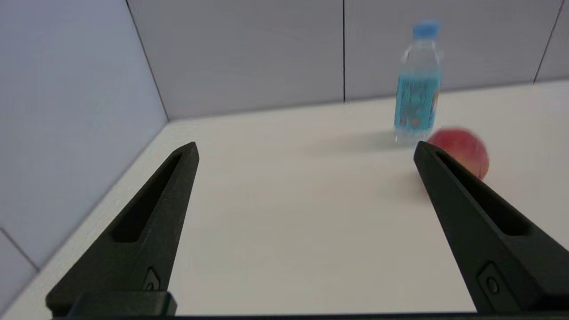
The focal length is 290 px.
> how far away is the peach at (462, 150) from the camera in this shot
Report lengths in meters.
0.312 m.
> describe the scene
A pale tabletop with grey panels behind it, seen between two dark gripper fingers. A clear bottle with a blue cap and a reddish round fruit-like object sit on the right side. The rest of the table in view looks empty.
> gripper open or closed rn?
open
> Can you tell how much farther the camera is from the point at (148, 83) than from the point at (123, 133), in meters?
0.098 m.
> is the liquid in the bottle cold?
can't tell from a photo
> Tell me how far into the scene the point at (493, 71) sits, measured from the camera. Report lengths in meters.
0.597 m.
